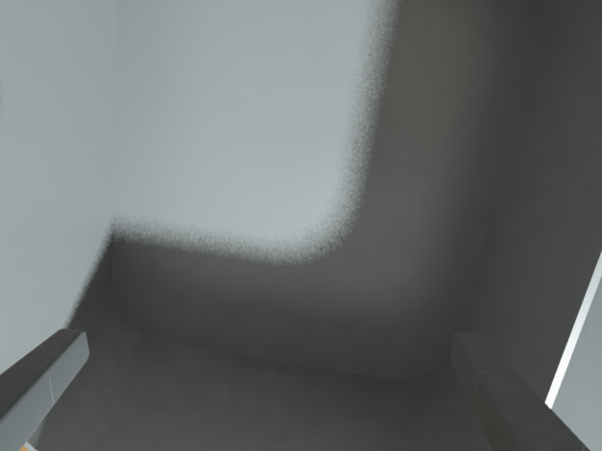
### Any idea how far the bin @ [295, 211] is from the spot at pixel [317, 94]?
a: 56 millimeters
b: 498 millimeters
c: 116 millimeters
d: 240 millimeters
a

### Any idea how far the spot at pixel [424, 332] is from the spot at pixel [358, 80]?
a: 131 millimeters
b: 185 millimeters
a

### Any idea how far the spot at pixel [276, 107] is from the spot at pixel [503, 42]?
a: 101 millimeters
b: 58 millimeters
a

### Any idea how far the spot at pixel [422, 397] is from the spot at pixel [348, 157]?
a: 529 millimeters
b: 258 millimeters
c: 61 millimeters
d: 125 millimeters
d

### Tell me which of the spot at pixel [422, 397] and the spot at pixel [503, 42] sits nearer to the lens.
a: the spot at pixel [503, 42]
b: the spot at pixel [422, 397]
a

